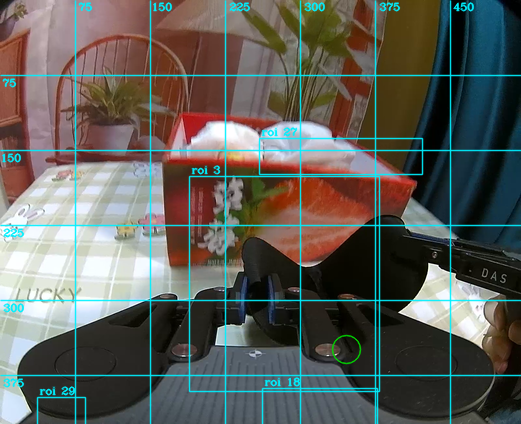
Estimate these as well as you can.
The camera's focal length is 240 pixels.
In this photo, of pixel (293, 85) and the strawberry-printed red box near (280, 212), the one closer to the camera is the strawberry-printed red box near (280, 212).
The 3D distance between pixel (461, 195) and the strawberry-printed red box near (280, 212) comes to 24.5 inches.
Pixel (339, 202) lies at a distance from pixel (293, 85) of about 17.5 inches.
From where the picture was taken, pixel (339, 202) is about 9.8 inches away.
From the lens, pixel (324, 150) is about 13.0 inches away.
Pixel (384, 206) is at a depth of 10.5 inches.
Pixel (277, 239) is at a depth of 10.1 inches.
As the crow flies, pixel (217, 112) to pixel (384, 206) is 18.5 inches.
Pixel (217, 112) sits 22.4 inches from the camera.
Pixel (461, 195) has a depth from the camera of 20.1 inches.
